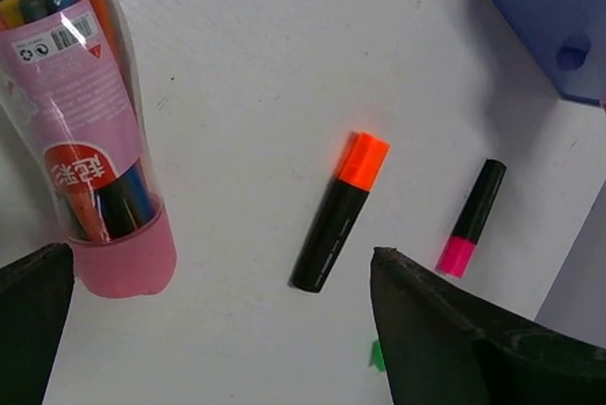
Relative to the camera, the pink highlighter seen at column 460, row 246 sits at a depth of 45.3 centimeters.
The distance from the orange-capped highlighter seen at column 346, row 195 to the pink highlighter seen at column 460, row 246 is 18.3 centimeters.
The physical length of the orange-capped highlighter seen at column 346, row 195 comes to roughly 10.3 centimeters.
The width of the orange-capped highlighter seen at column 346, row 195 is 2.3 centimeters.
